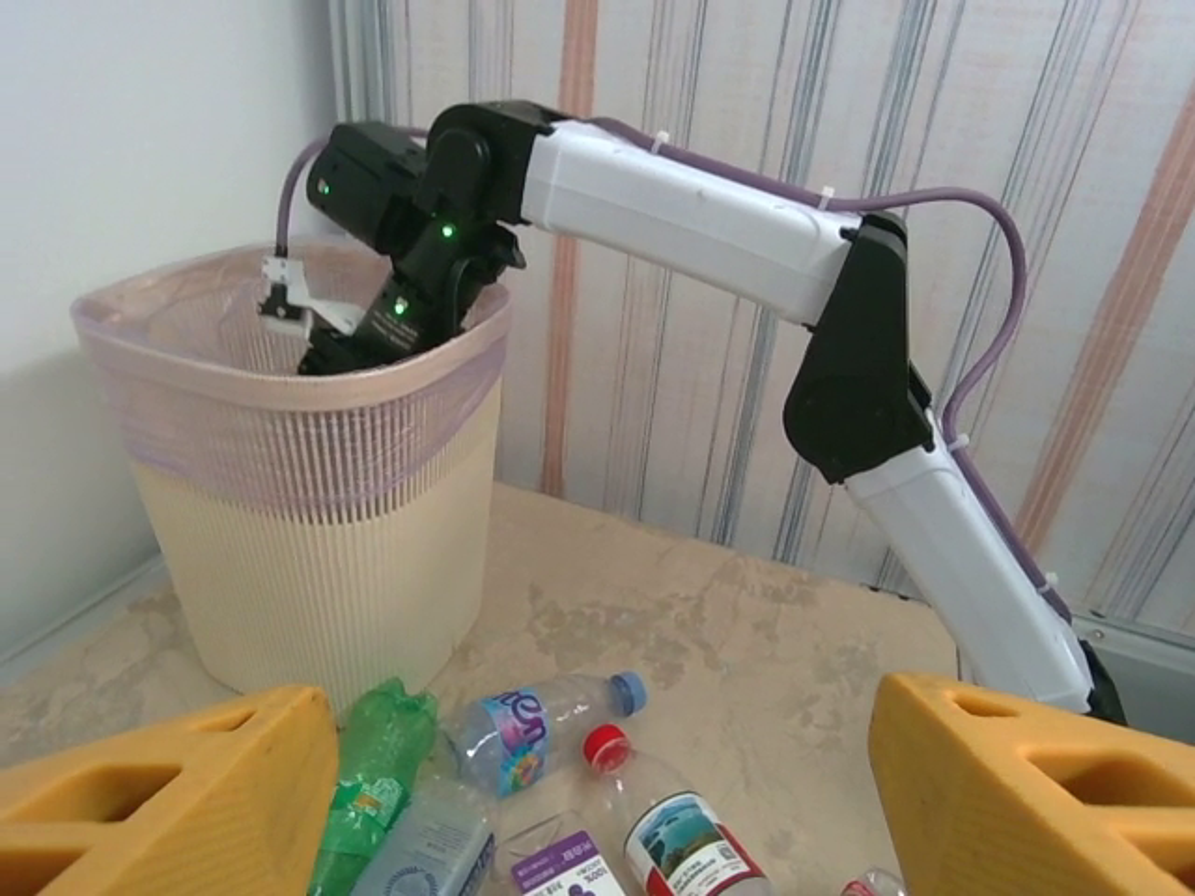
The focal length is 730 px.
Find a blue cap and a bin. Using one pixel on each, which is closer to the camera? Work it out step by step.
Blue cap: at (628, 686), depth ≈ 56.6 cm
Bin: at (318, 504), depth ≈ 43.4 cm
Compare the depths: 43.4 < 56.6
Closer: bin
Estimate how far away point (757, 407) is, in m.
0.789
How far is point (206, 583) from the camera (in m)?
0.504
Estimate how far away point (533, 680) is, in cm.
60.8
